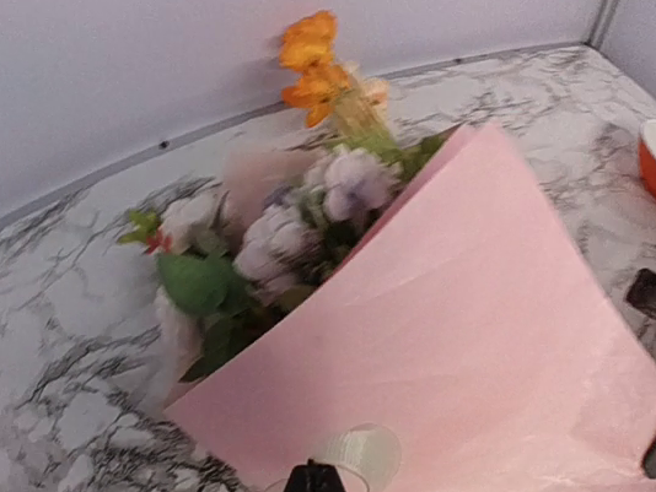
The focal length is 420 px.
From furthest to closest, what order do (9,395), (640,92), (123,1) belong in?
1. (640,92)
2. (123,1)
3. (9,395)

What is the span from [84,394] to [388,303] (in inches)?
9.67

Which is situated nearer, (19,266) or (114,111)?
(19,266)

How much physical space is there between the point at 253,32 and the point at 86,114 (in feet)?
0.63

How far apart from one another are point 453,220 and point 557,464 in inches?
6.73

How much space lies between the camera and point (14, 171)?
358mm

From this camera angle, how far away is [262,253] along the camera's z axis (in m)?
0.24

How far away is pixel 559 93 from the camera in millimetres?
482

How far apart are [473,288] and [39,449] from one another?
326 millimetres

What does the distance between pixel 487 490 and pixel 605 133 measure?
454mm

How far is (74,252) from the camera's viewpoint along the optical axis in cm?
34.1

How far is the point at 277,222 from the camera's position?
0.792ft

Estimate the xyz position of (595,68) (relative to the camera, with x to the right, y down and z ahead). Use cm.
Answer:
(43.2, -29.1, 53.5)

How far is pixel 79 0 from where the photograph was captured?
0.907ft

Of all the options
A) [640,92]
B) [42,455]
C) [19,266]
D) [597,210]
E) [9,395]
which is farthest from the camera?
[640,92]

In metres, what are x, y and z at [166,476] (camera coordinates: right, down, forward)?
(-0.109, 0.157, 0.237)

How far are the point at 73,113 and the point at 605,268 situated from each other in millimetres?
539

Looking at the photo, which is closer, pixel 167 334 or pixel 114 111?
pixel 167 334

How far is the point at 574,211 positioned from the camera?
364 mm

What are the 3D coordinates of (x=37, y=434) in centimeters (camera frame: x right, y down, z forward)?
(-22.7, 14.6, 24.5)

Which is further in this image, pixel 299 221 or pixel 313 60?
pixel 313 60

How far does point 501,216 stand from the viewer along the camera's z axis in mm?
195

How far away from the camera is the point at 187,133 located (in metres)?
0.44
